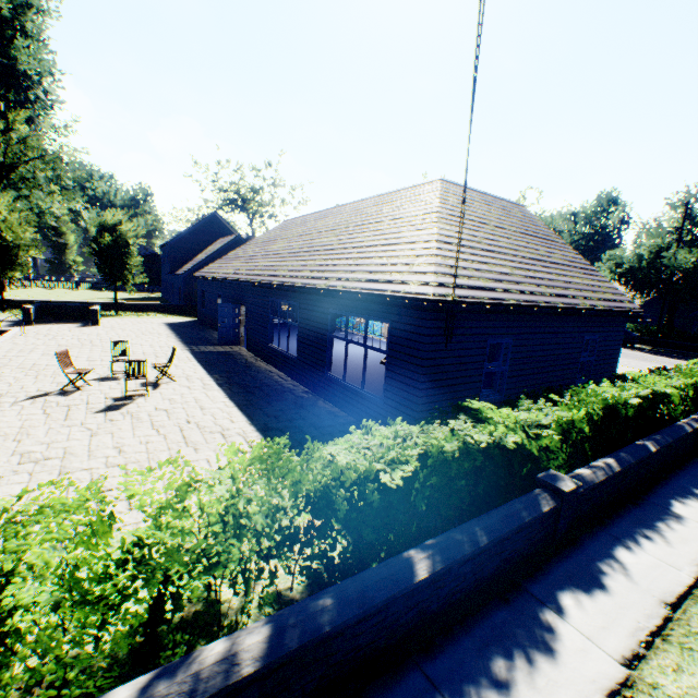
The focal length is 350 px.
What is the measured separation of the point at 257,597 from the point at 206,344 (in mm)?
16071

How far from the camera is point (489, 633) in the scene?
370 cm

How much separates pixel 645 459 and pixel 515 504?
13.9 ft

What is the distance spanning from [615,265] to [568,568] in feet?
126

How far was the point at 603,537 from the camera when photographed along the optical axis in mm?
5359

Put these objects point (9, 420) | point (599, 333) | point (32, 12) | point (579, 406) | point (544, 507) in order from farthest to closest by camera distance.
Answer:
1. point (32, 12)
2. point (599, 333)
3. point (9, 420)
4. point (579, 406)
5. point (544, 507)

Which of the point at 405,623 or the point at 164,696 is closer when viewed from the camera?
the point at 164,696

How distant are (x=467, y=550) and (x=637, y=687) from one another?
1774mm

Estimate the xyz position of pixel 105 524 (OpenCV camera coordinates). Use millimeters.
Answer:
(-1720, 1235, 2463)

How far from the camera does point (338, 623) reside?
9.75 feet

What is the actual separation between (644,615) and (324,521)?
12.7ft

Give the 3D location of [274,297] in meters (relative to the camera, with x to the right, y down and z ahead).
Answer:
(-3.04, -2.11, 14.21)

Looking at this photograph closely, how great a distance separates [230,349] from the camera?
688 inches

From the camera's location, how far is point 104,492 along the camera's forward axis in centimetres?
568

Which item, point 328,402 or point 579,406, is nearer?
point 579,406

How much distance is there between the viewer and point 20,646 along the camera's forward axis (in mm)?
3016

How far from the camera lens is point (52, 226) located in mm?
69375

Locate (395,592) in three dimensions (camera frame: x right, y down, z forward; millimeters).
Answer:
(440, 2315, 3314)

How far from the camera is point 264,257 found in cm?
1842

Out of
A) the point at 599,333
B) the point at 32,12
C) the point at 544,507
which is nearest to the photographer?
the point at 544,507

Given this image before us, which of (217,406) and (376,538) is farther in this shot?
(217,406)

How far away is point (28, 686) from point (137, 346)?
1644 centimetres

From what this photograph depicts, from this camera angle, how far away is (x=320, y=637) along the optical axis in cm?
288
